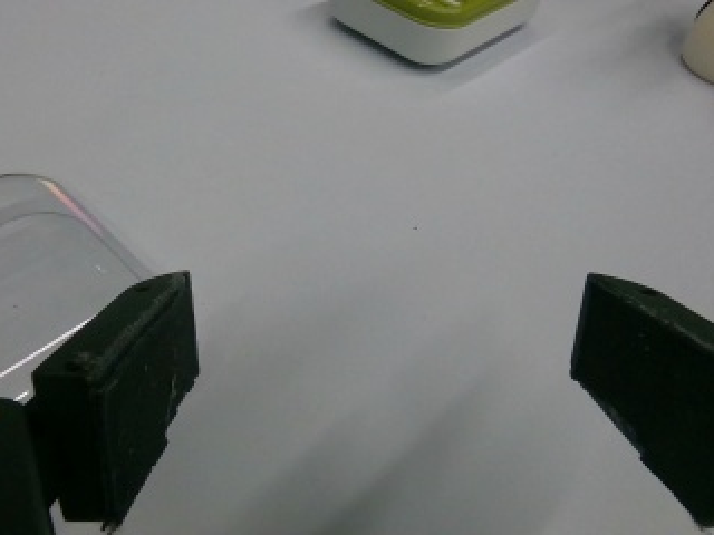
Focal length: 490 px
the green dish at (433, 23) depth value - 258 mm
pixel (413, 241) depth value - 201 mm
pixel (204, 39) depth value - 279 mm
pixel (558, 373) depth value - 171 mm
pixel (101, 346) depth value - 69 mm
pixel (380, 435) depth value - 149 mm
